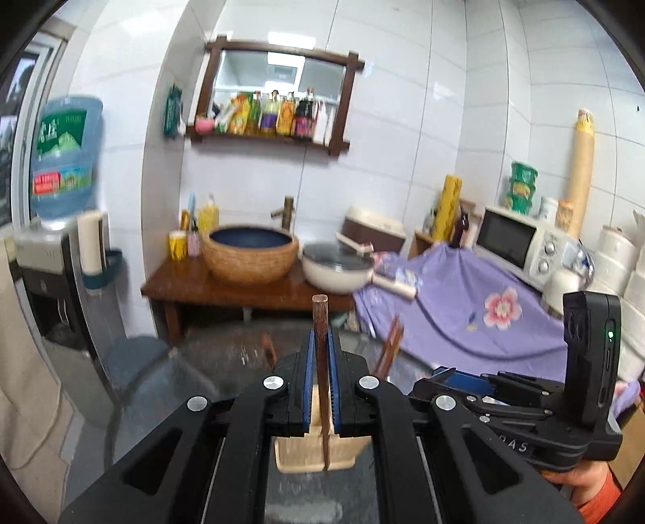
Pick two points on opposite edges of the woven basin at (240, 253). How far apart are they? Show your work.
True size ≈ 34.5 cm
Edges: (202, 254), (296, 254)
Size in pixels = 296 − 202 = 94 px
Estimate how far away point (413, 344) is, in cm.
81.7
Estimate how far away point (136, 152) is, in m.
0.576
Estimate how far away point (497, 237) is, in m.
0.888
